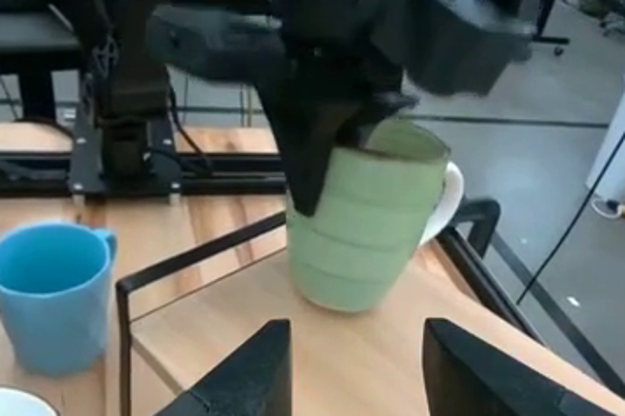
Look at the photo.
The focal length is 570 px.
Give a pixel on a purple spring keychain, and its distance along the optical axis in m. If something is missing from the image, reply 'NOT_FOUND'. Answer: NOT_FOUND
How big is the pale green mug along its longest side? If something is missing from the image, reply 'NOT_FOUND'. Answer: 0.123 metres
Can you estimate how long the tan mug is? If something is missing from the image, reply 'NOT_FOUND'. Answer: NOT_FOUND
